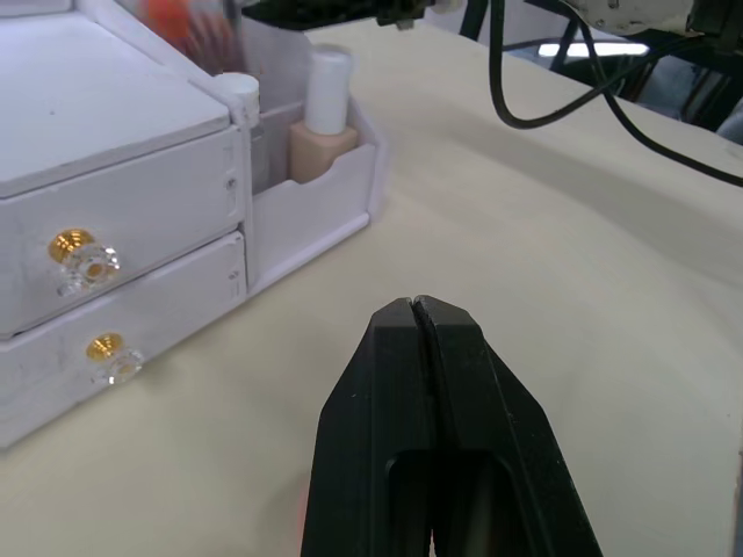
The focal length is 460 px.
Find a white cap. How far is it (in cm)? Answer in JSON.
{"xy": [326, 109], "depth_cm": 26.7}
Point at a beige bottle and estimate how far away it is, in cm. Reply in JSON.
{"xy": [320, 138], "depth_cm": 27.5}
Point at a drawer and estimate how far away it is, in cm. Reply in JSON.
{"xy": [153, 208], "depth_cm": 17.4}
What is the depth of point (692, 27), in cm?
25.3
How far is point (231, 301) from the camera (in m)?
0.242
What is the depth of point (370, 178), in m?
0.307
